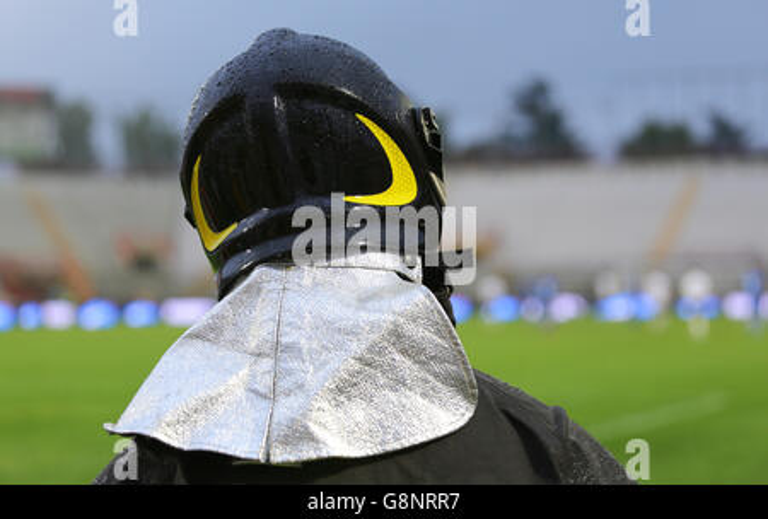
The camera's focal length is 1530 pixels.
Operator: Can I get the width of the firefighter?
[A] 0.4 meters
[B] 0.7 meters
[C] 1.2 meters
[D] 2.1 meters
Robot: A
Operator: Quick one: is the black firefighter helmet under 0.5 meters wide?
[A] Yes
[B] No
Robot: A
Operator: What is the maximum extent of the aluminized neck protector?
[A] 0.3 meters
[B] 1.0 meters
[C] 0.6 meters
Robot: A
